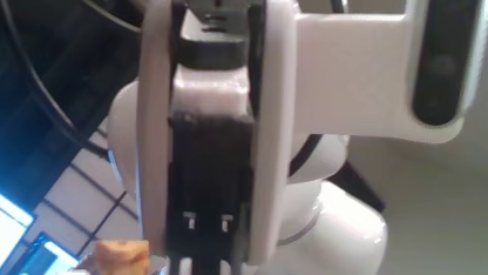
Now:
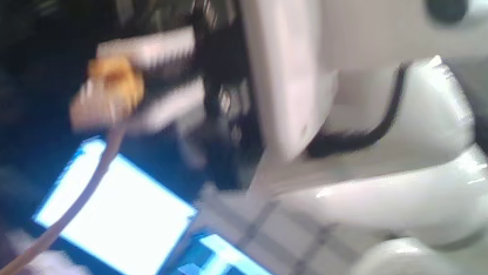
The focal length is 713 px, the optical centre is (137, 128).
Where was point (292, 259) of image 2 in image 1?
hidden
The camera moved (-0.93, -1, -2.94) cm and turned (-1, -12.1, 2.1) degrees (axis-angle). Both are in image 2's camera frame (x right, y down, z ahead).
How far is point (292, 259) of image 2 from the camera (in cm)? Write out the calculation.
Match in image 1: hidden, so can't triangulate
Depth by eye: about 270.4 cm
